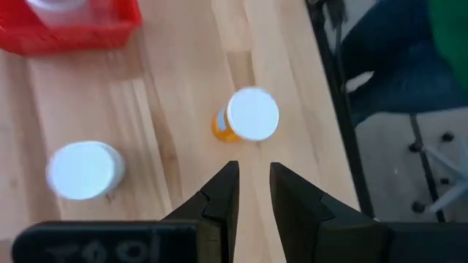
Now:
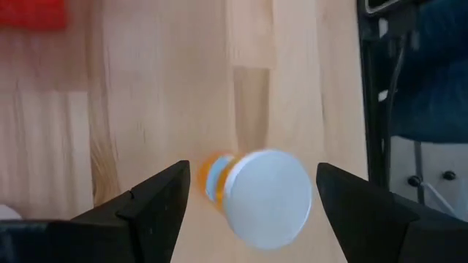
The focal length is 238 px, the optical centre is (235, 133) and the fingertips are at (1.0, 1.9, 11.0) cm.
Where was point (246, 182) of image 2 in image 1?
[237, 109]
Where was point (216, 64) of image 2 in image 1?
[215, 52]
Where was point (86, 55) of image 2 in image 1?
[138, 58]
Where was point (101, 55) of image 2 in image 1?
[146, 57]
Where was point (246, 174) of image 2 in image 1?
[235, 106]
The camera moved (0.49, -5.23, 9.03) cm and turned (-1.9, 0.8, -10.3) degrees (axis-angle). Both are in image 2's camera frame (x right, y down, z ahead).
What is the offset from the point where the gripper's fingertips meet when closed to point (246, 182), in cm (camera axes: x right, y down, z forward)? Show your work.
Same point in image 1: (237, 109)
Lens distortion: small
Without the rotation = (237, 109) rotated by (1.9, -0.8, 10.3) degrees = (239, 101)
Parallax in y = 101 - 182 = -81 px
Pixels from centre = 101 - 133 = -32 px
Depth = (focal length * move down - pixels from centre * move ahead) / parallax = (238 * (-5.23) - (-32) * 9.03) / (-81) = (-1244.74 - (-288.96)) / (-81) = -955.78 / (-81) = 11.8 cm
Right of the camera = (x - centre x) * depth / focal length = (246 - 235) * 11.8 / 238 = 0.5 cm
Down from the camera = (y - centre y) * depth / focal length = (182 - 133) * 11.8 / 238 = 2.4 cm
Offset = (right, down, depth) - fingertips = (0.5, 2.4, 11.8) - (1.0, 1.9, 11.0) = (-0.5, 0.5, 0.8) cm
Between the fingers? maybe
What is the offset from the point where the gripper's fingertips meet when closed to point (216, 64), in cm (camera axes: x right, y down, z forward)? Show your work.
Same point in image 1: (215, 52)
Lens distortion: small
Without the rotation = (215, 52) rotated by (1.9, -0.8, 10.3) degrees = (227, 40)
Parallax in y = 40 - 64 = -24 px
Pixels from centre = 40 - 133 = -93 px
Depth = (focal length * move down - pixels from centre * move ahead) / parallax = (238 * (-5.23) - (-93) * 9.03) / (-24) = (-1244.74 - (-839.79)) / (-24) = -404.95 / (-24) = 16.9 cm
Right of the camera = (x - centre x) * depth / focal length = (216 - 235) * 16.9 / 238 = -1.3 cm
Down from the camera = (y - centre y) * depth / focal length = (64 - 133) * 16.9 / 238 = -4.9 cm
Offset = (right, down, depth) - fingertips = (-1.3, -4.9, 16.9) - (1.0, 1.9, 11.0) = (-2.3, -6.8, 5.9) cm
Between the fingers? no
